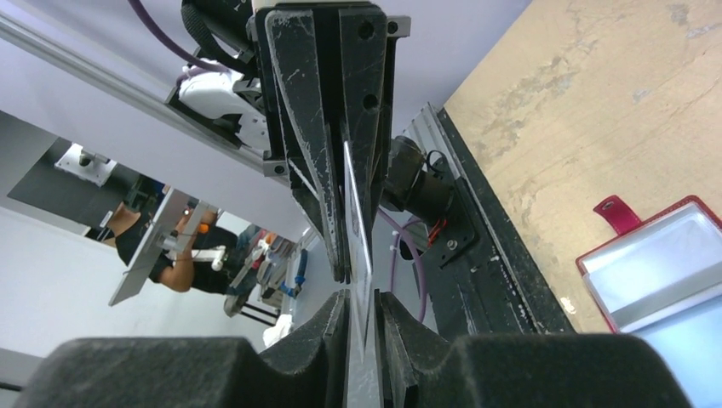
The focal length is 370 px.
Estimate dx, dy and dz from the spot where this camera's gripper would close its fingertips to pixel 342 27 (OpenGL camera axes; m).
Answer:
(-0.009, 0.107, -0.015)

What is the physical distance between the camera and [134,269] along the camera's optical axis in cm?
107.4

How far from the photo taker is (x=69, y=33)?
0.667 metres

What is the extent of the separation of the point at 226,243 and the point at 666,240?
1.724 meters

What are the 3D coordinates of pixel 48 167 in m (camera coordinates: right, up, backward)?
(-0.851, 0.113, -0.974)

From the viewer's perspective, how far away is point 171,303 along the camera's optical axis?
2355mm

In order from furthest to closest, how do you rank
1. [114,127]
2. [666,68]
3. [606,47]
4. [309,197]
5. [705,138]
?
[114,127] > [606,47] > [666,68] > [705,138] > [309,197]

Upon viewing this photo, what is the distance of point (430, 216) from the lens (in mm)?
528

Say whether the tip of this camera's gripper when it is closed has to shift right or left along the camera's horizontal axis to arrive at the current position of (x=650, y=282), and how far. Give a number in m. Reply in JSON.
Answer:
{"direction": "right", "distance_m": 0.217}

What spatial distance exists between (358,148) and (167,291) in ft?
8.570

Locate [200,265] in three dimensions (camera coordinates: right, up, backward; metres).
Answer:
(-0.736, -0.248, -1.619)

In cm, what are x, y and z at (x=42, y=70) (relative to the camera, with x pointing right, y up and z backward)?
(-68.9, 29.4, -77.4)

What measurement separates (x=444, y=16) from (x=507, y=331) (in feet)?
1.779

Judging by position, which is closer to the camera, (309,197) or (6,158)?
(309,197)

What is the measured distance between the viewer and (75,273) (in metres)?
2.172

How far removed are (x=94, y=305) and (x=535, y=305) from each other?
2.557 m

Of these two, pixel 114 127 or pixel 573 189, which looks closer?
pixel 573 189

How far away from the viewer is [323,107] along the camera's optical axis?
0.178 meters

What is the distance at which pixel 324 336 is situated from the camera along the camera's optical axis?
0.085 meters

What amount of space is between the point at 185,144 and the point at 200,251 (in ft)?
2.819

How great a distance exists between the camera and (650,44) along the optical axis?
381 mm

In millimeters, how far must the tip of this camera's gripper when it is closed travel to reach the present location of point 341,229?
26

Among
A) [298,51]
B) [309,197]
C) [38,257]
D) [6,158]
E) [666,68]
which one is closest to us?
[298,51]

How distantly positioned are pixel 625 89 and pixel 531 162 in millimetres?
119

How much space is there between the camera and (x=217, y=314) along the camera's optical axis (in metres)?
2.463

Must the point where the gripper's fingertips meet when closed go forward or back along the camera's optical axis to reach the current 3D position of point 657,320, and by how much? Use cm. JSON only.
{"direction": "forward", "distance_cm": 11.6}

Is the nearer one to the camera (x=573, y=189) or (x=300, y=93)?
(x=300, y=93)
